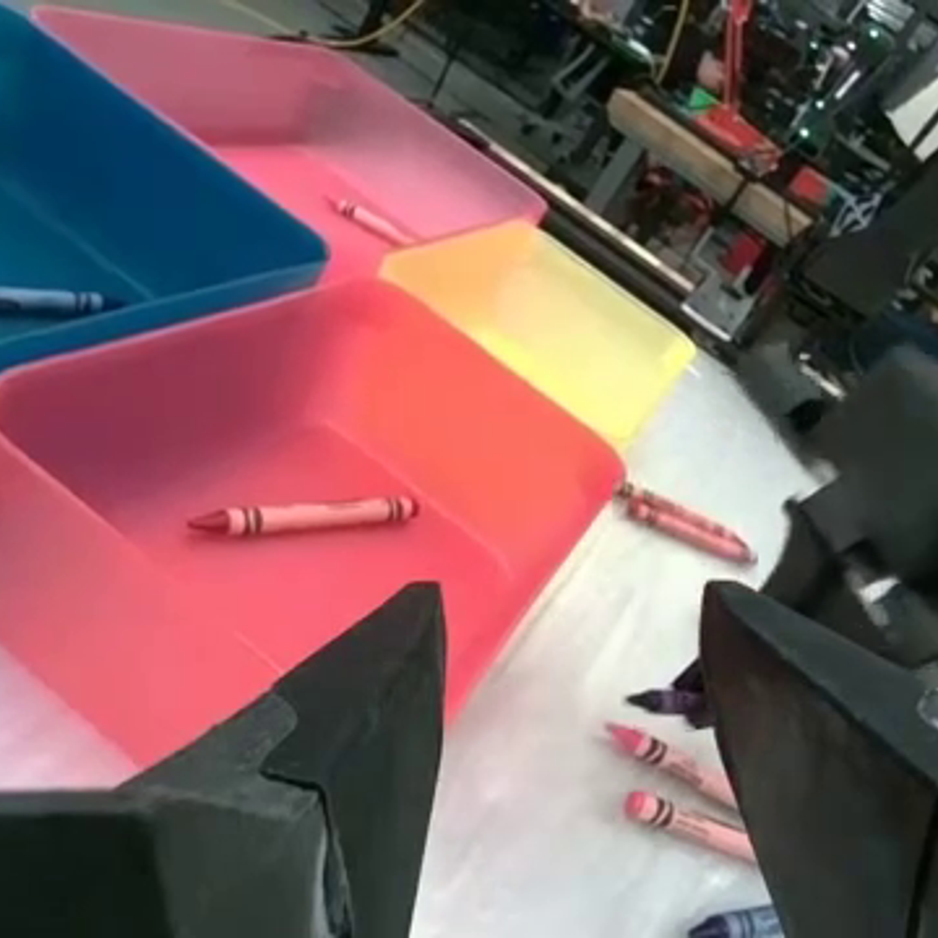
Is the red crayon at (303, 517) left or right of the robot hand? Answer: Left.
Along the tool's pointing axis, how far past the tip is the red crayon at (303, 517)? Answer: 18.2cm.
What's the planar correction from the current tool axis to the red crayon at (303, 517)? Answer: Left: 7.9cm, down: 6.0cm.
